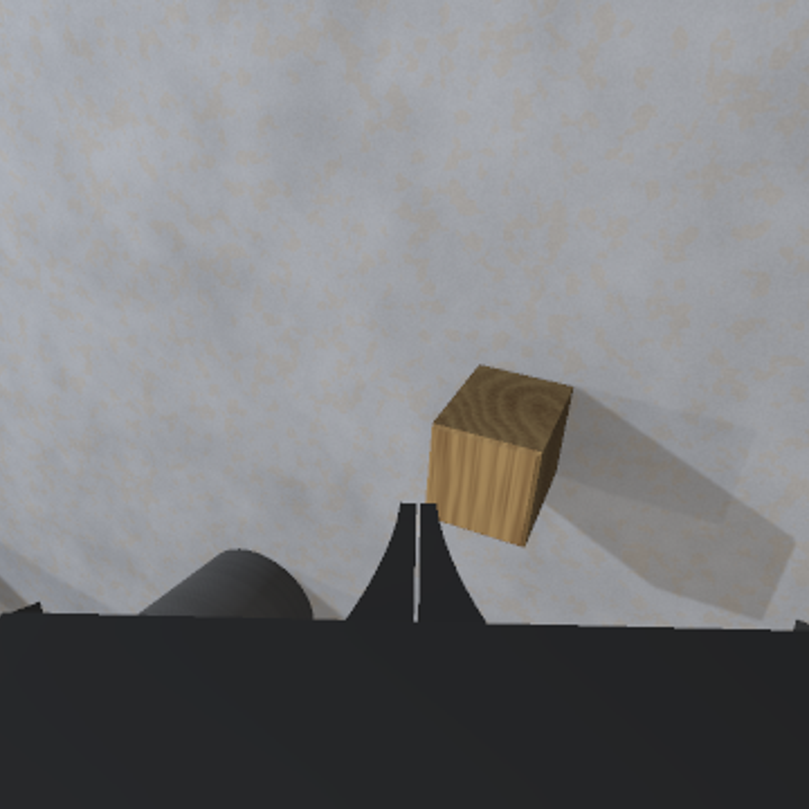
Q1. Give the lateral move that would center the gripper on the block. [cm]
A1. 2.2 cm to the right

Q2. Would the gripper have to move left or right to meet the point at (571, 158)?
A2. right

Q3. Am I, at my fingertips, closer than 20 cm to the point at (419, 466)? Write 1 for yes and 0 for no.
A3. 1

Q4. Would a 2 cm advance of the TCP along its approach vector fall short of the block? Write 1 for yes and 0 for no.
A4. 1

